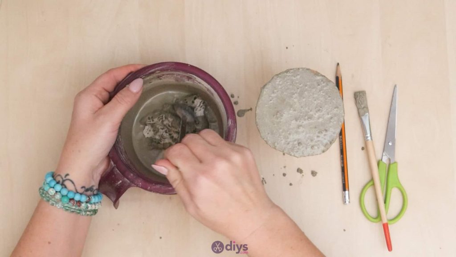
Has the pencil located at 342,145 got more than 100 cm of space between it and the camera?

No.

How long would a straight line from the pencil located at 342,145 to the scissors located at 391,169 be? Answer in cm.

6.9 cm or so.

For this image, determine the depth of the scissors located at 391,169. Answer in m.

About 0.676 m.

